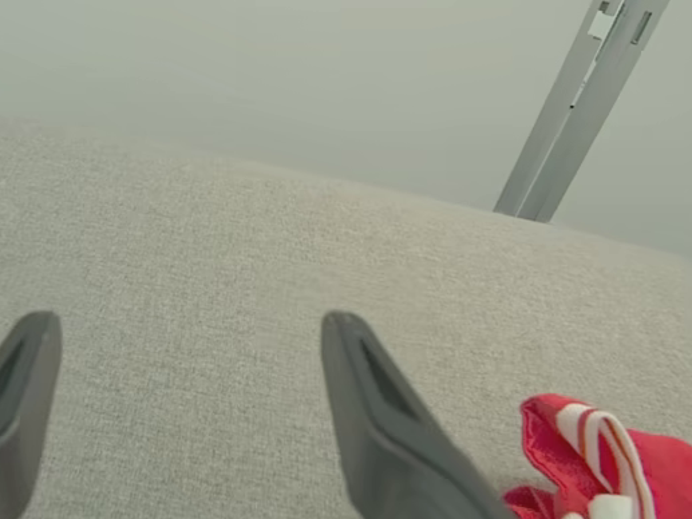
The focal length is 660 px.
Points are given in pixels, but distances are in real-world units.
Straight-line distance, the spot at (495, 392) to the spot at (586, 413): 9.2 cm.
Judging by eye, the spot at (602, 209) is 92.8 cm from the camera.
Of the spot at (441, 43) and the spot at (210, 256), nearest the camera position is the spot at (210, 256).
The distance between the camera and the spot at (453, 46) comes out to 80.0 cm.
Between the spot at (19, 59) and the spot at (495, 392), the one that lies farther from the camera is the spot at (19, 59).
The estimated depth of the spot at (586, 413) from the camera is 23.7 cm.
